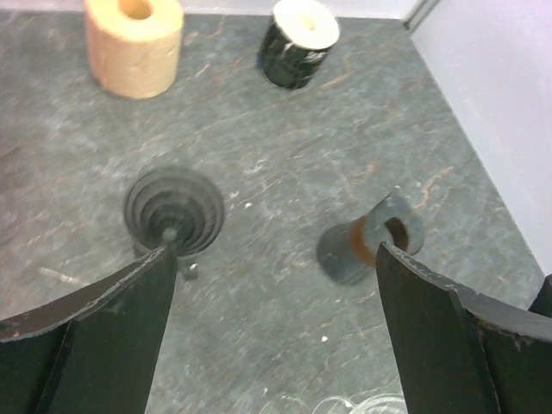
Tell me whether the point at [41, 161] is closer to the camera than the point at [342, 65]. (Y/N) Y
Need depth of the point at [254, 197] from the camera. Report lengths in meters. The point at [254, 197] sits about 0.526 meters away.
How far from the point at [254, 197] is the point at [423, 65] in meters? 0.519 meters or so.
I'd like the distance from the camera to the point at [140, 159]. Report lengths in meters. Close to 0.491 meters.
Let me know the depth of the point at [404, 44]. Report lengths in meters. Depth: 0.794 meters.
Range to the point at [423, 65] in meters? The camera is 0.787 meters from the point at [423, 65].
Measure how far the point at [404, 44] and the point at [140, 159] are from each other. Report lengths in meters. Estimated: 0.616 meters.
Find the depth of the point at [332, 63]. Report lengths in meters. Its depth is about 0.692 meters.
